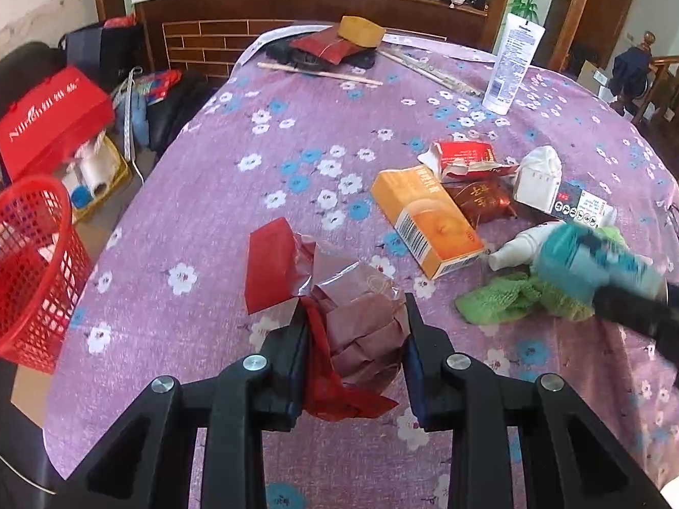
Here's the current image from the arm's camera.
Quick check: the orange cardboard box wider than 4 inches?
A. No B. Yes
A
